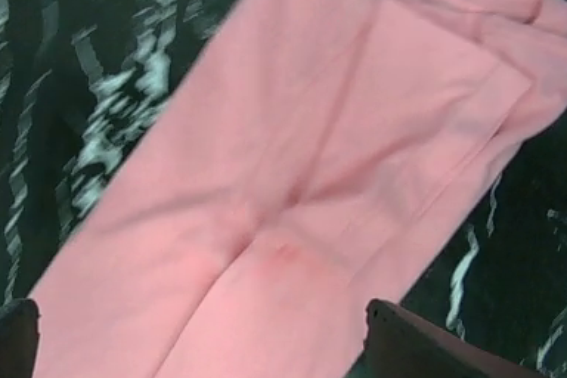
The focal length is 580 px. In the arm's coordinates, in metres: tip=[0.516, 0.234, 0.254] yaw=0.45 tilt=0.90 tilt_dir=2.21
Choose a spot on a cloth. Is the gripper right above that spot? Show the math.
Cloth: pixel (361, 99)
Where the gripper would land: (288, 268)
Error right in the picture ~ 0.049 m
Error up in the picture ~ 0.110 m
Picture right, in the arm's axes = (cos(yaw), sin(yaw)) = (cos(0.45), sin(0.45)) = (0.900, 0.435)
Picture up, in the arm's axes = (-sin(yaw), cos(yaw)) = (-0.435, 0.900)
Move = error right * picture right + error up * picture up = 0.049 * (0.900, 0.435) + 0.110 * (-0.435, 0.900) = (-0.004, 0.120) m
New position = tip + move = (0.516, 0.234) + (-0.004, 0.120) = (0.512, 0.354) m
Length of the move = sqrt((-0.004)**2 + 0.120**2) = 0.120 m
Lined up (within 0.02 m)? 0.120 >= 0.02, so no
